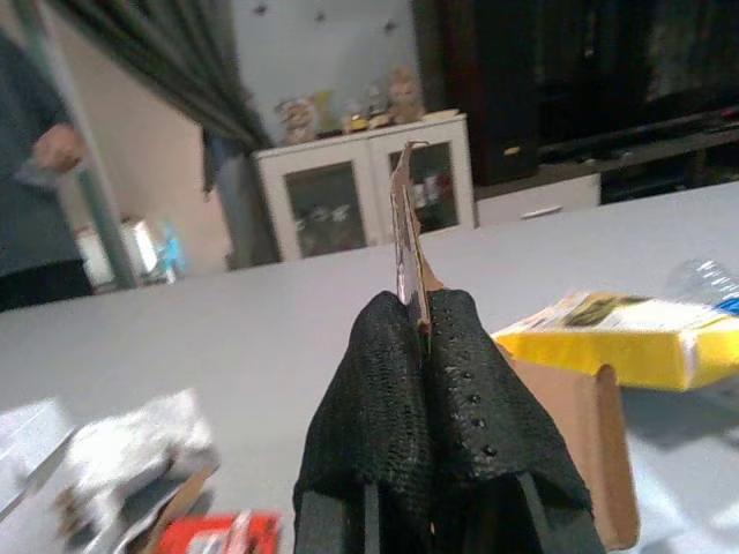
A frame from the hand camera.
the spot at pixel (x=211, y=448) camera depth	33.4 centimetres.
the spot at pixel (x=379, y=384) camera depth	6.5 centimetres.
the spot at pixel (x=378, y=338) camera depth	7.3 centimetres.
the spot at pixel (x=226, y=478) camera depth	31.8 centimetres.
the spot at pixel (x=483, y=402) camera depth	6.3 centimetres.
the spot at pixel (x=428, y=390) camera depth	6.8 centimetres.
